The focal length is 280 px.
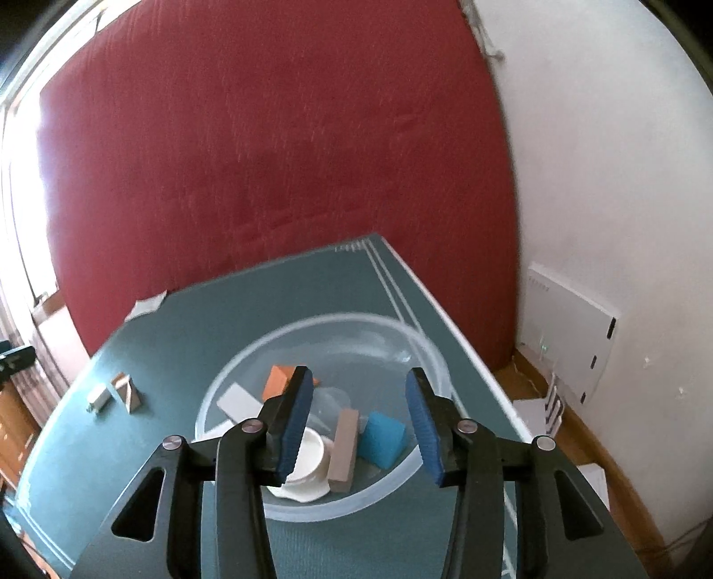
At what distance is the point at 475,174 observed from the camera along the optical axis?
674mm

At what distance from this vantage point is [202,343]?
0.400 meters

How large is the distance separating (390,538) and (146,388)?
39.2 centimetres

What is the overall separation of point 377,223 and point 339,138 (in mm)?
245

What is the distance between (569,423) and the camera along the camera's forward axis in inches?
26.86

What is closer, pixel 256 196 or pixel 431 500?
pixel 431 500

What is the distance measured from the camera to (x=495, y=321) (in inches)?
35.26

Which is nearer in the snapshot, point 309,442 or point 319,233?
point 309,442

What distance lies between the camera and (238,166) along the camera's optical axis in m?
0.587

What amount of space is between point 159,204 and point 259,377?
64.3 centimetres

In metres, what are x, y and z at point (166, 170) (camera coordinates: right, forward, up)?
(-0.516, 0.550, 0.360)

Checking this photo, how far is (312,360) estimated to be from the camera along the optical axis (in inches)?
11.65

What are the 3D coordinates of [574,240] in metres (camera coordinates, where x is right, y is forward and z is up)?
(0.584, 0.560, 0.170)

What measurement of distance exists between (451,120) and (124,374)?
96.2 cm

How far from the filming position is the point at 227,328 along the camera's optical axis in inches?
16.71

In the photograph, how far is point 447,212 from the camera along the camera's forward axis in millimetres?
710

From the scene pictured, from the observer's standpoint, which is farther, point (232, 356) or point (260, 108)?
point (260, 108)

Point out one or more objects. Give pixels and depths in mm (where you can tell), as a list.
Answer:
- white cap (308, 452): 174 mm
- orange block (279, 379): 245 mm
- brown bar (344, 443): 172 mm
- white charger (98, 397)
- blue wedge (381, 439): 181 mm
- white wall box (575, 330): 629 mm
